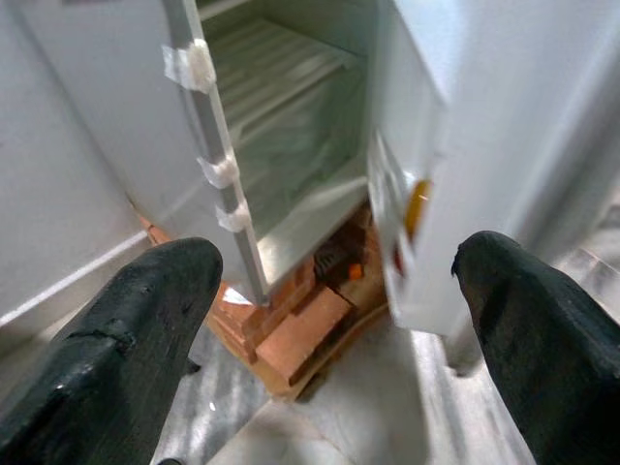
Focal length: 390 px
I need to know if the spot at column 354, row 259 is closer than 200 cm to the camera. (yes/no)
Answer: yes
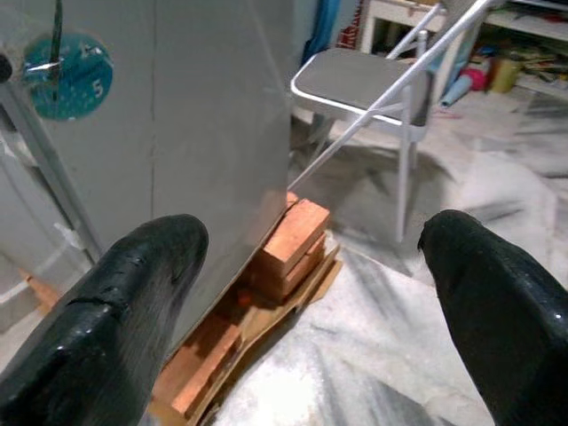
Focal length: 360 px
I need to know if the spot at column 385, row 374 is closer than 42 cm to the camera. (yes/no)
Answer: no
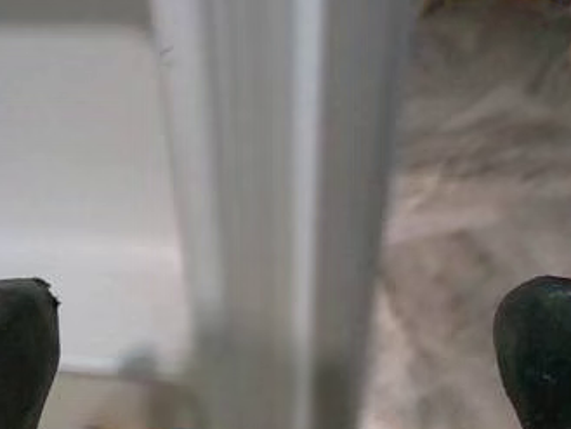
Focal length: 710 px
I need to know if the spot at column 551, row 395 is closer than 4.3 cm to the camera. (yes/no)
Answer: no
